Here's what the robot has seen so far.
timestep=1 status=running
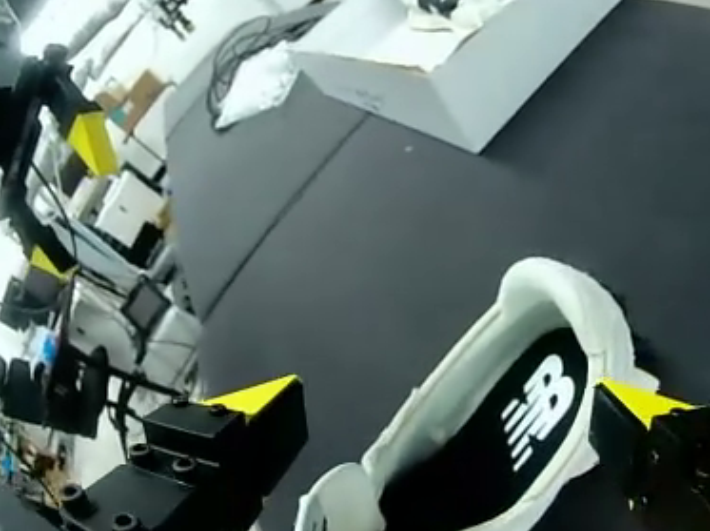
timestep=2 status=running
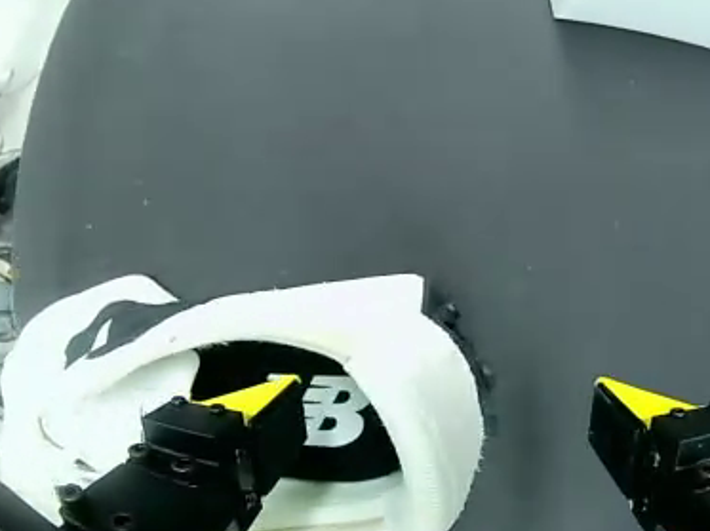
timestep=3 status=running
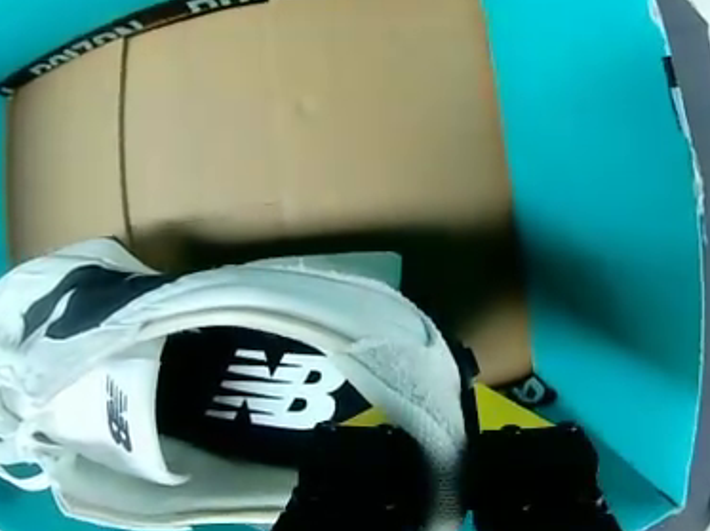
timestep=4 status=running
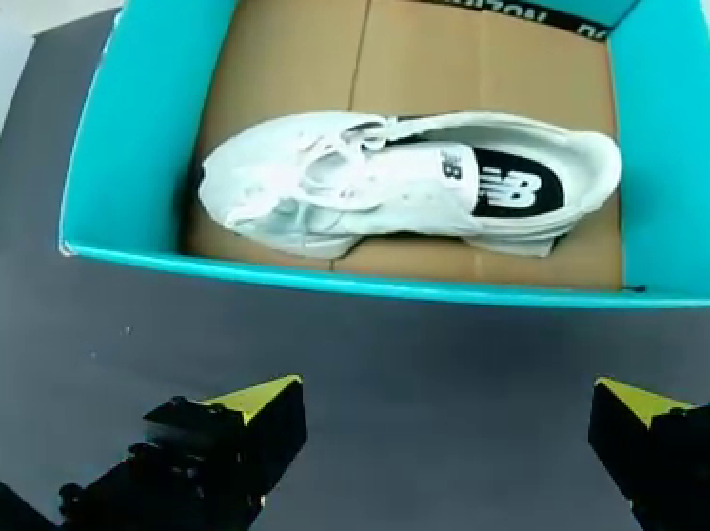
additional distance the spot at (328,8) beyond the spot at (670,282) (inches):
4.0
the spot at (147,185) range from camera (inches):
10.5
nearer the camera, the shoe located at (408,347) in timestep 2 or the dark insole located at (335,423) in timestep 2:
shoe
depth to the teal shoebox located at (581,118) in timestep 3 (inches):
5.4
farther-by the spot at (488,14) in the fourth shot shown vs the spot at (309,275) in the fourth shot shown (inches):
5.9
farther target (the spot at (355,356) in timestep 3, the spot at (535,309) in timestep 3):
spot at (535,309) in timestep 3
